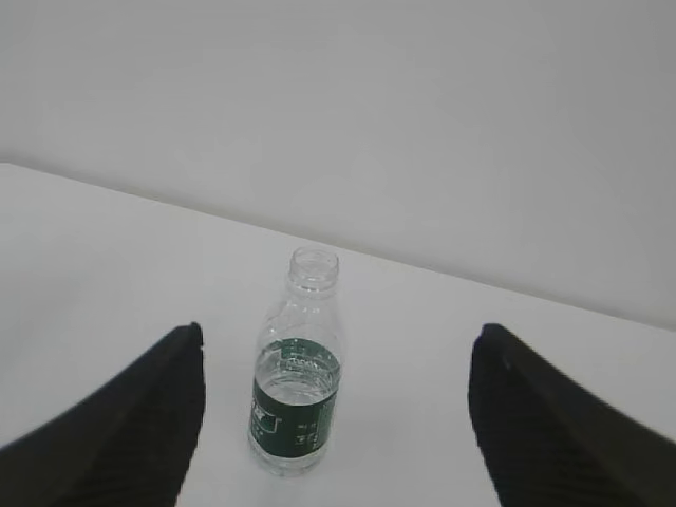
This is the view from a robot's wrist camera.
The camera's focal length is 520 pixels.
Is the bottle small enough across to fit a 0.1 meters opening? yes
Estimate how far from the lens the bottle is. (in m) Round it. About 0.32 meters.
